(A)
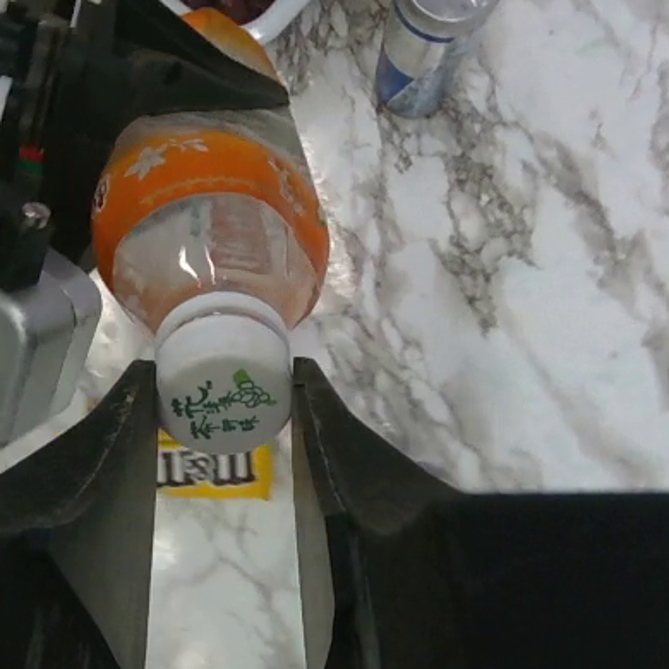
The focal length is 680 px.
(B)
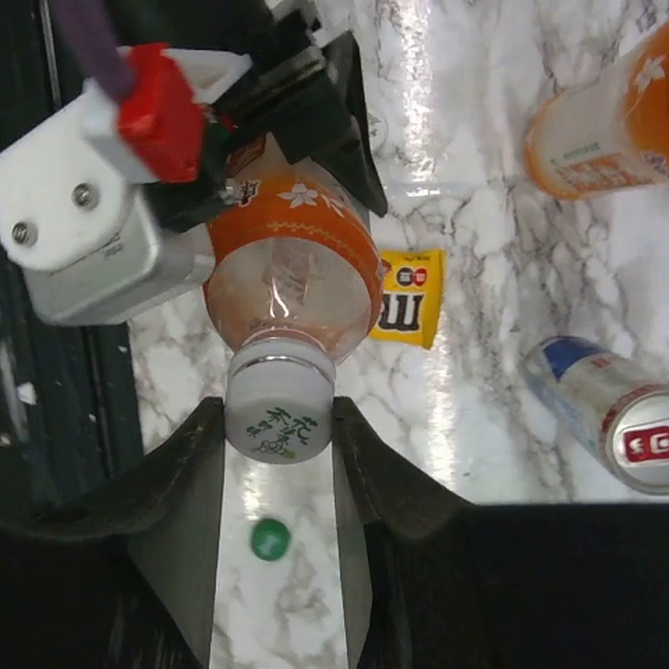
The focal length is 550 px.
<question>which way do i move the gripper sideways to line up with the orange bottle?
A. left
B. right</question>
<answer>B.</answer>
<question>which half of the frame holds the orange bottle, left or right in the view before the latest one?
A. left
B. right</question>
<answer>A.</answer>
